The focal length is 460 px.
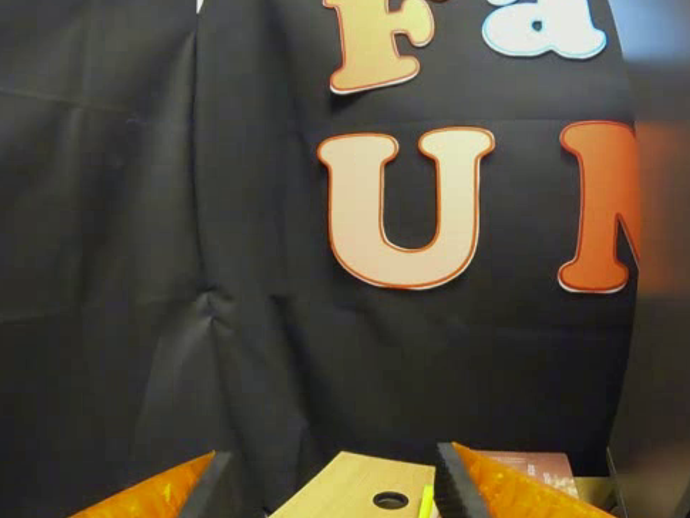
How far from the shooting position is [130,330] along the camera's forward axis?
71.7 centimetres

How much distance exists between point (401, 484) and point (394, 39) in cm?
92.0

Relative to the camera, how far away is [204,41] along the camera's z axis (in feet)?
2.867

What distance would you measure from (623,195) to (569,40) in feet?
1.083

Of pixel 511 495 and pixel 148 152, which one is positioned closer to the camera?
pixel 511 495

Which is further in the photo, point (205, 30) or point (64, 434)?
point (205, 30)

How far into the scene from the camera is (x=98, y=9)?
0.620m

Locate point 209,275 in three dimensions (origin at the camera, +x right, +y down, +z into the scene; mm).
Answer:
(-267, 38, 871)

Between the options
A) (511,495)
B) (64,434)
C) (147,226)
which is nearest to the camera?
(511,495)

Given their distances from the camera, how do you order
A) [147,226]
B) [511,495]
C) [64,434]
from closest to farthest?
[511,495], [64,434], [147,226]

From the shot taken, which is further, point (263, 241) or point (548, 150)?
point (263, 241)

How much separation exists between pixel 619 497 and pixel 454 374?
40.2cm

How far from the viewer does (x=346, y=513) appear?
59.3cm

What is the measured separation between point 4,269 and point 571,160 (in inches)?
34.43

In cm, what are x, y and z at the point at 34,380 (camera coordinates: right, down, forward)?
(-46.3, 21.2, 54.5)

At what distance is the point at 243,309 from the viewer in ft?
2.890

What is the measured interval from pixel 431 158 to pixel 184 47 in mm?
590

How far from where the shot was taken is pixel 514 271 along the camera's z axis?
2.320ft

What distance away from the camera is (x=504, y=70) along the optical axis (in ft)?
2.273

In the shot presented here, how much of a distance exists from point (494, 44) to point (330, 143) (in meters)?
0.375

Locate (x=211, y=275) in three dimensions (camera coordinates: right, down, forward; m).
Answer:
(-0.264, 0.038, 0.871)

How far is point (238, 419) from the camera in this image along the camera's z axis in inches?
34.46

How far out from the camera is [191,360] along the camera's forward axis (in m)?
0.813
